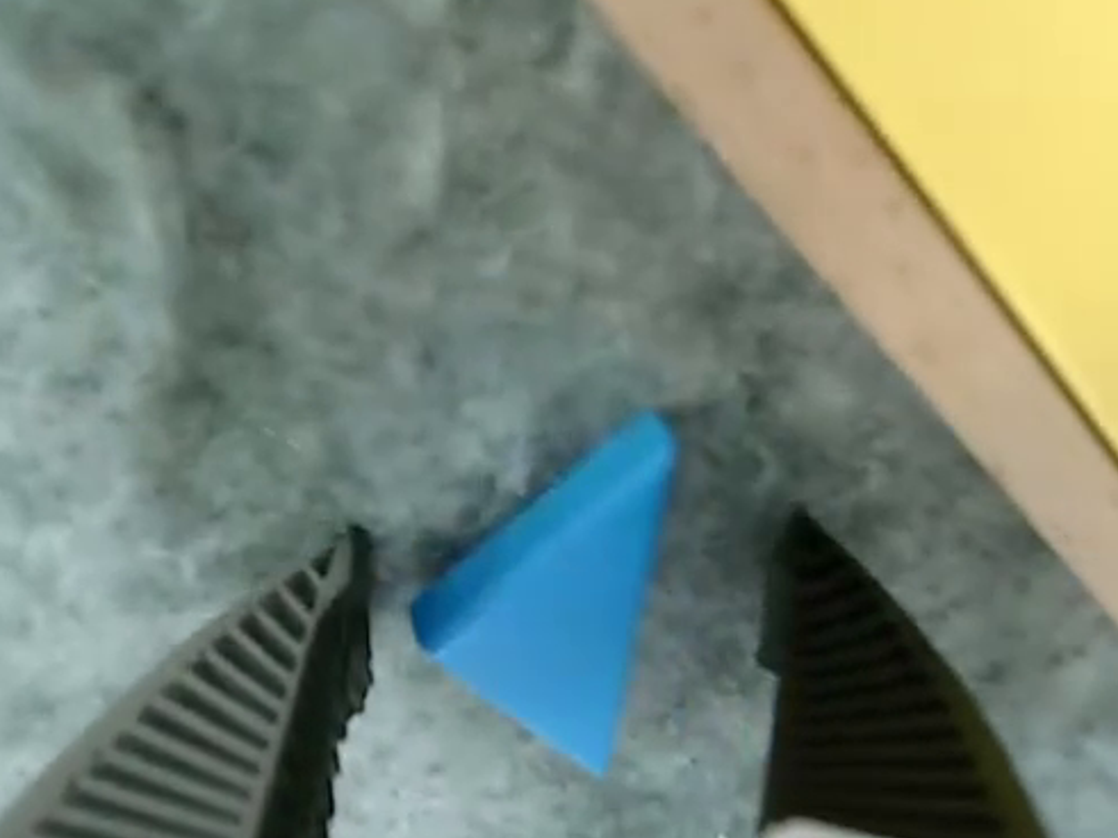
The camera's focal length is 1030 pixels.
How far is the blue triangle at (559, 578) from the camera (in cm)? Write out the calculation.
Physical size ≈ 2.1 cm
Opposite edges: (462, 558), (645, 596)
Size in the image = √((645 − 462)² + (596 − 558)²) = 187 px
Depth = focal length × physical size ÷ size in the image = 1030 × 2.1 ÷ 187 = 11.6 cm
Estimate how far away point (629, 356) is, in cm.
10.8
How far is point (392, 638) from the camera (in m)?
0.126
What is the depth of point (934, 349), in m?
0.104
